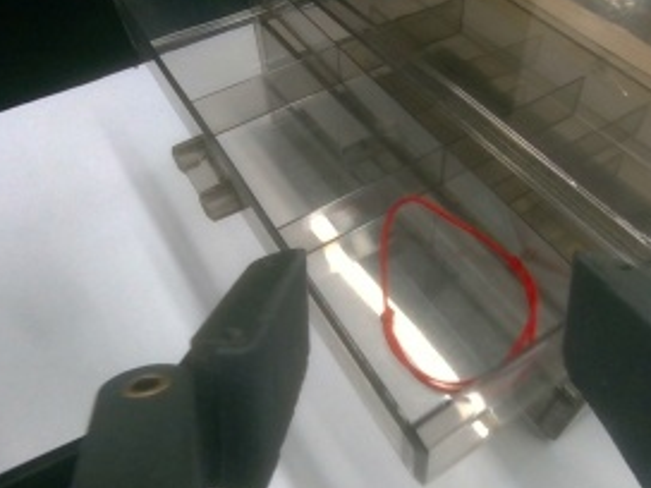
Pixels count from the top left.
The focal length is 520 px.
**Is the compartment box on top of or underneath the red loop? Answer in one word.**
Underneath

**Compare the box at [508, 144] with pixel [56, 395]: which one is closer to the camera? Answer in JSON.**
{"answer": "box at [508, 144]"}

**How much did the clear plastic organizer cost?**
Can't tell from the photo

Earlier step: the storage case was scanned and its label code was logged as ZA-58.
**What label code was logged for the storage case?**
The logged label code was ZA-58.

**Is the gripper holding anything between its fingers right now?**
No, it looks empty

